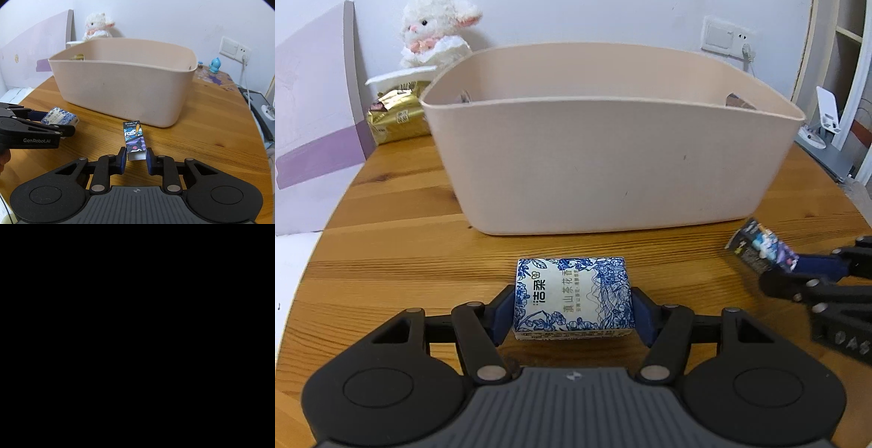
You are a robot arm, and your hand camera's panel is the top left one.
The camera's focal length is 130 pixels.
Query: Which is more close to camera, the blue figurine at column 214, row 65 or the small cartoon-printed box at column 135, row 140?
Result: That's the small cartoon-printed box.
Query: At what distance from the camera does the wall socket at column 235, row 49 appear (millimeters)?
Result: Looks like 395 millimeters.
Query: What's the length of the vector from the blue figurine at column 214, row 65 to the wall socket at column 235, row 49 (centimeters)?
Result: Roughly 16.8 centimeters.
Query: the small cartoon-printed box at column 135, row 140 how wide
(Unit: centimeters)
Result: 2.2 centimeters or so.
